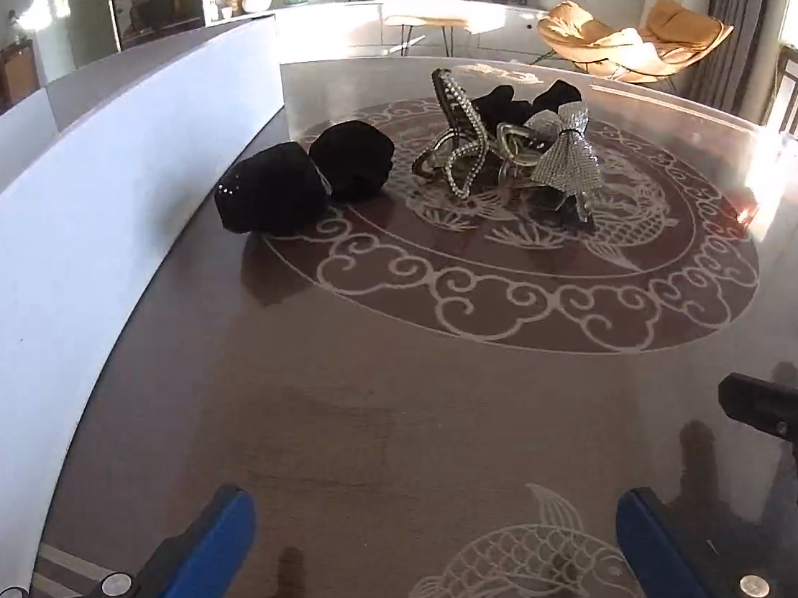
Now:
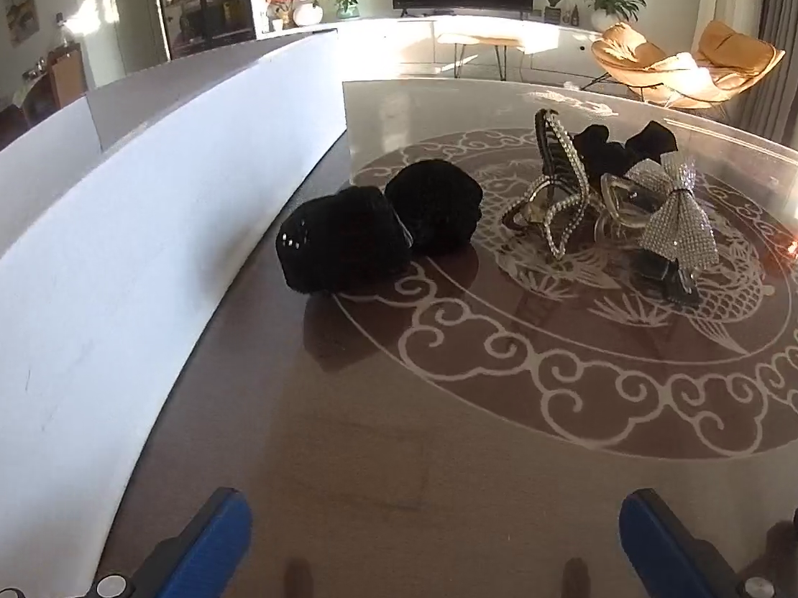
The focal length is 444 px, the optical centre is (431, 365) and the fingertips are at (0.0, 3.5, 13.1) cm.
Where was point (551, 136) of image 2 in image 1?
[448, 92]
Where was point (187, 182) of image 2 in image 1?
[138, 152]
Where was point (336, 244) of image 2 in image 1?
[264, 194]
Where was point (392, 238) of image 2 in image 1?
[313, 187]
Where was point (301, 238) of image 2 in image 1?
[234, 186]
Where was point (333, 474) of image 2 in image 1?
[258, 370]
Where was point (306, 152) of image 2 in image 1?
[245, 125]
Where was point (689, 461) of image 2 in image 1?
[576, 353]
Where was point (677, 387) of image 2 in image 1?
[566, 295]
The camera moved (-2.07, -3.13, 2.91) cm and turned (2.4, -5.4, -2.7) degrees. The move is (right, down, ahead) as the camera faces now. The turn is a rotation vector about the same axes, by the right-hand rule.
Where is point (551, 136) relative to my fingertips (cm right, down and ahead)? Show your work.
Same point in image 1: (448, 92)
Lens distortion: too large to triangulate
Depth by eye: about 18.2 cm
Right of the camera: about 5.6 cm
Down from the camera: about -10.7 cm
Offset = (right, down, depth) - fingertips = (5.6, -10.7, 18.2) - (0.0, 3.5, 13.1) = (5.6, -14.2, 5.1) cm
If I closed now, would that point be between the fingertips? no
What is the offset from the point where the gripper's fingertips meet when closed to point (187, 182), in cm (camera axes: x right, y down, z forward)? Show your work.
Same point in image 1: (138, 152)
Lens distortion: too large to triangulate
Depth by eye: about 16.1 cm
Right of the camera: about -10.6 cm
Down from the camera: about -8.0 cm
Offset = (right, down, depth) - fingertips = (-10.6, -8.0, 16.1) - (0.0, 3.5, 13.1) = (-10.6, -11.5, 3.0) cm
If I closed now, would that point be between the fingertips? no
